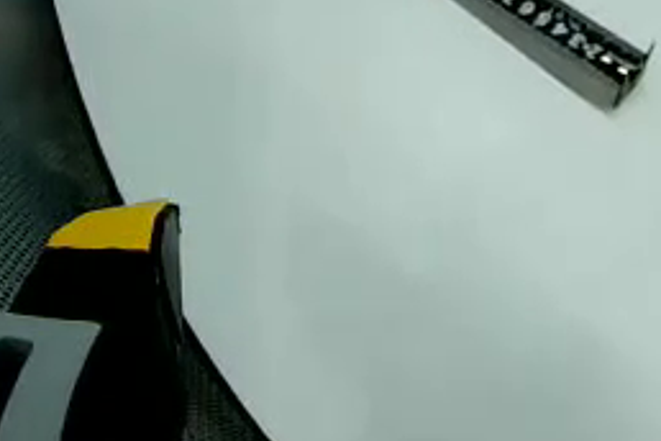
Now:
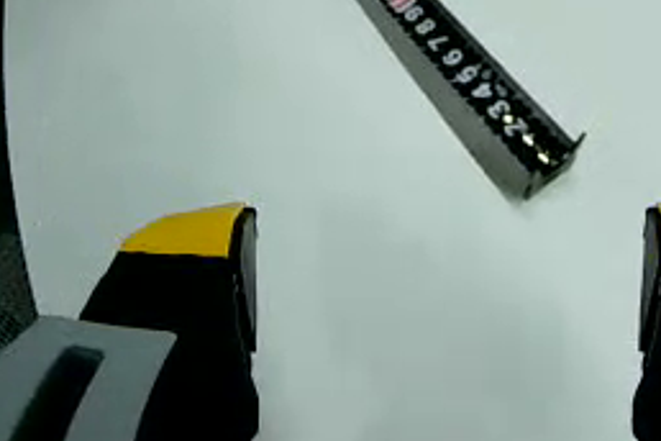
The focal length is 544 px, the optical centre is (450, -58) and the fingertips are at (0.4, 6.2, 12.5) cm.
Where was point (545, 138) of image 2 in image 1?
[620, 55]
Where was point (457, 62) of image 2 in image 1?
[531, 11]
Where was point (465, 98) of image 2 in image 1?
[548, 37]
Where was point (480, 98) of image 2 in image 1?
[559, 35]
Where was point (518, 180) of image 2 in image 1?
[606, 92]
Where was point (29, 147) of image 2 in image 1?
[133, 160]
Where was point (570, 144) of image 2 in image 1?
[641, 56]
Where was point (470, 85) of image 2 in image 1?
[548, 27]
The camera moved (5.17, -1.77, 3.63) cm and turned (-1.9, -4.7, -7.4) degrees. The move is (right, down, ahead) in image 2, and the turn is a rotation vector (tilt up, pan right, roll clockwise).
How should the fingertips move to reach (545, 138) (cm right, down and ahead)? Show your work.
In image 1: (620, 55)
Lens distortion: small
With the camera's turn undone = (620, 55) rotated by (1.9, 4.7, 7.4) degrees = (653, 64)
Shift in x = 653 − 545 = 108 px
Pixels from centre = 653 − 450 = 203 px
Depth = (focal length × move right − pixels from centre × move ahead) / shift = (544 × 5.17 − 203 × 3.63) / 108 = (2812.48 − 736.89) / 108 = 2075.59 / 108 = 19.2 cm
Right of the camera ≈ 3.6 cm
Down from the camera ≈ 7.3 cm
Offset = (right, down, depth) − fingertips = (3.6, 7.3, 19.2) − (0.4, 6.2, 12.5) = (3.2, 1.1, 6.7) cm
Would closing now pinch that exact spot? no
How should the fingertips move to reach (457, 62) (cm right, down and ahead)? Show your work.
In image 1: (531, 11)
Lens distortion: small
With the camera's turn undone = (531, 11) rotated by (1.9, 4.7, 7.4) degrees = (568, 7)
Shift in x = 568 − 457 = 111 px
Pixels from centre = 568 − 450 = 118 px
Depth = (focal length × move right − pixels from centre × move ahead) / shift = (544 × 5.17 − 118 × 3.63) / 111 = (2812.48 − 428.34) / 111 = 2384.14 / 111 = 21.5 cm
Right of the camera = (x − centre x) × depth / focal length = (457 − 450) × 21.5 / 544 = 0.3 cm
Down from the camera = (y − centre y) × depth / focal length = (62 − (-58)) × 21.5 / 544 = 4.7 cm
Offset = (right, down, depth) − fingertips = (0.3, 4.7, 21.5) − (0.4, 6.2, 12.5) = (-0.1, -1.5, 9.0) cm
Would closing now pinch that exact spot? no
